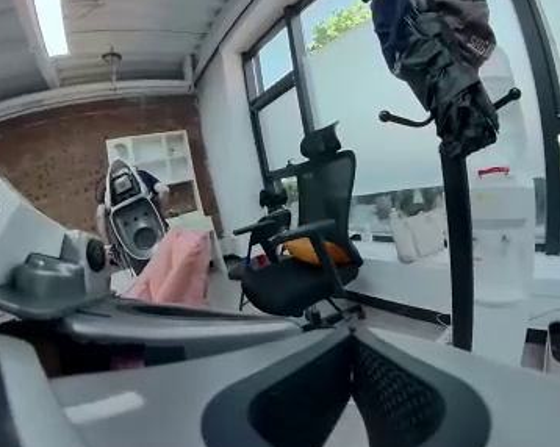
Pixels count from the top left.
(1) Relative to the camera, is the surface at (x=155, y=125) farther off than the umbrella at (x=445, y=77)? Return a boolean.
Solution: True
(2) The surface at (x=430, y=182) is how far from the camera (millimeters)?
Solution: About 1238mm
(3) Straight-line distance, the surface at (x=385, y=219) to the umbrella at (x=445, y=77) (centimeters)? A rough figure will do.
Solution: About 150cm
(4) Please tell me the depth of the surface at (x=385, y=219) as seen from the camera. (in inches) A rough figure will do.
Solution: About 64in
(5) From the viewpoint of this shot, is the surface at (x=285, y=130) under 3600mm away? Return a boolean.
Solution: True
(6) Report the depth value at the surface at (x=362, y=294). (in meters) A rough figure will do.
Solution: About 1.50m
